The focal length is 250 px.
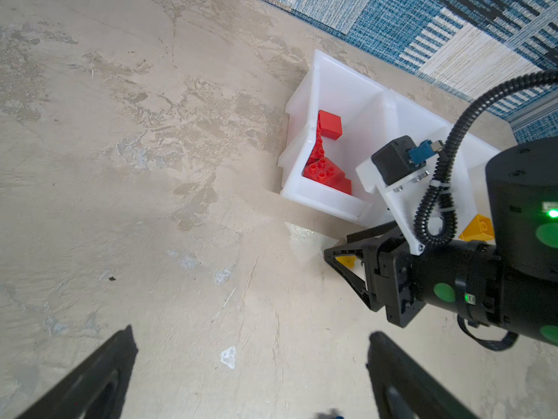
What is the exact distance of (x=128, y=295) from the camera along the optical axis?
212mm

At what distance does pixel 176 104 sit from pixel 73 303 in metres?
0.226

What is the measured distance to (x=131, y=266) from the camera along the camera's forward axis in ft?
0.722

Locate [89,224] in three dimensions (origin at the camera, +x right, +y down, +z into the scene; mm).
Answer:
(-176, 13, 214)

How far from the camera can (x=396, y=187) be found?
21.4 cm

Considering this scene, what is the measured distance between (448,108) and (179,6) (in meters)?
0.595

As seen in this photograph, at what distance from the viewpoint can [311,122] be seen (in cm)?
27.5

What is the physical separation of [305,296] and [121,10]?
41.4 centimetres

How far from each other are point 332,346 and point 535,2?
70.2 centimetres

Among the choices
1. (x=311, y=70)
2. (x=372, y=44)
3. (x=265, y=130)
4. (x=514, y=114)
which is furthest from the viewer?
(x=514, y=114)

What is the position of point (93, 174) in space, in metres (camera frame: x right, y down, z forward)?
(-0.185, -0.033, 0.229)

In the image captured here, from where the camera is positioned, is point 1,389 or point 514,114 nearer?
point 1,389

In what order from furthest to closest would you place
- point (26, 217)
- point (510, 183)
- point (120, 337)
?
point (26, 217) → point (510, 183) → point (120, 337)

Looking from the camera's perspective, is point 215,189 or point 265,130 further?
point 265,130

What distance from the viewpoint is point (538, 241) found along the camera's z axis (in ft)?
0.504

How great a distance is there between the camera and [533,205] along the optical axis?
5.80 inches

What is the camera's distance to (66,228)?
0.672ft

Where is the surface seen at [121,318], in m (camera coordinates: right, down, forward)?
(-0.137, 0.088, 0.204)

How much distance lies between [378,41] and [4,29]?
634mm

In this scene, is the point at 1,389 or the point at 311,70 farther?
the point at 311,70

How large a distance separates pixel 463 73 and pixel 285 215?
24.80 inches

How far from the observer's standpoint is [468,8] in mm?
523

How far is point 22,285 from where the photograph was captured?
0.180m
